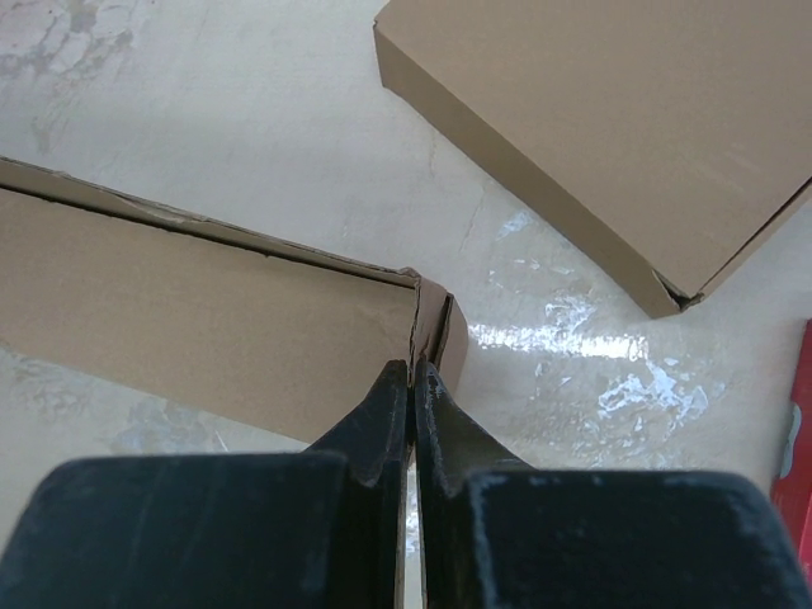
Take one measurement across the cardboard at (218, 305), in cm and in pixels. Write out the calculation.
Real size: about 7.0 cm
Endpoints: (191, 405), (240, 229)
Size in pixels = sqrt((240 - 191)^2 + (405 - 229)^2) = 183 px
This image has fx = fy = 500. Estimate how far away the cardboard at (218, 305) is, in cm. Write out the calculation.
Depth = focal length * real size / size in pixels = 500 * 7.0 / 183 = 19.1 cm
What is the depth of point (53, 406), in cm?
38.9
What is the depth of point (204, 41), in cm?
40.3
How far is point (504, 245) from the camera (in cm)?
35.0
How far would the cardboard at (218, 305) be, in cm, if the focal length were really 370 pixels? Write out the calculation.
Depth = focal length * real size / size in pixels = 370 * 7.0 / 183 = 14.2 cm
